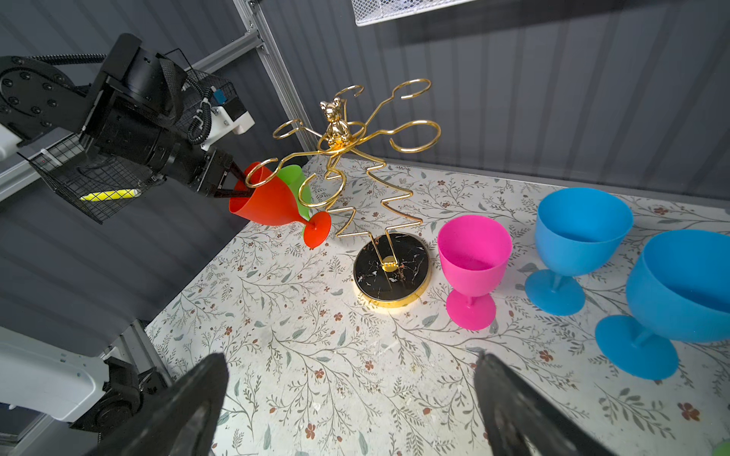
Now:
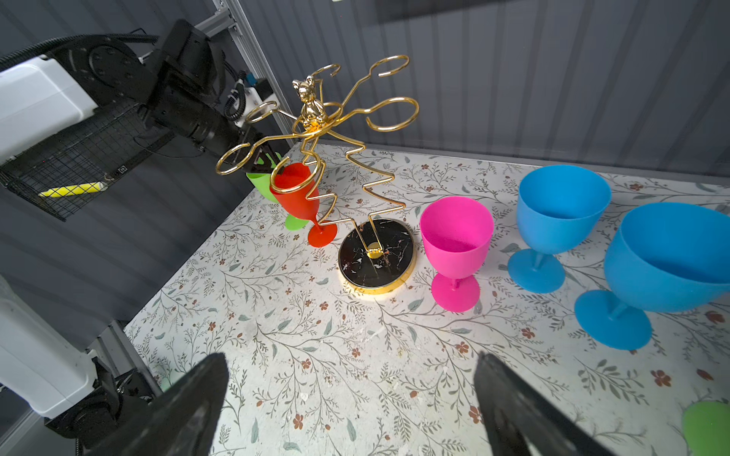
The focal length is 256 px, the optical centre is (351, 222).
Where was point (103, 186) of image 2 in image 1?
[137, 192]
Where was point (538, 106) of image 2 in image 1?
[558, 127]
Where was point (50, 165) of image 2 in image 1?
[92, 172]
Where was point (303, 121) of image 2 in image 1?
[328, 139]
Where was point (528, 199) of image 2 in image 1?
[547, 220]
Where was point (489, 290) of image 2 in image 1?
[505, 309]
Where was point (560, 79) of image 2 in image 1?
[581, 102]
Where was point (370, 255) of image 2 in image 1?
[385, 269]
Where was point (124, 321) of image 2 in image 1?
[146, 321]
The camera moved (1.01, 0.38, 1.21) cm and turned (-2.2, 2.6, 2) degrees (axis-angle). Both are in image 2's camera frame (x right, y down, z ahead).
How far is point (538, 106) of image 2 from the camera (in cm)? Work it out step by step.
In image 1: (558, 127)
Lens distortion: small, but non-square pixels can throw off triangulation
Depth ≈ 49.0 cm
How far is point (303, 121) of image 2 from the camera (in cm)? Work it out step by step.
In image 1: (328, 139)
Lens distortion: small
Corrected for the turn = (328, 139) rotated by (2.2, -2.6, -2) degrees = (313, 129)
Disparity in x = 313 − 303 = 10 px
Pixels from centre = 313 − 351 = -38 px
Depth = (focal length × move right − pixels from centre × move ahead) / disparity = (256 × 1.01 − (-38) × 1.21) / 10 = (258.56 − (-45.98)) / 10 = 304.54 / 10 = 30.5 cm
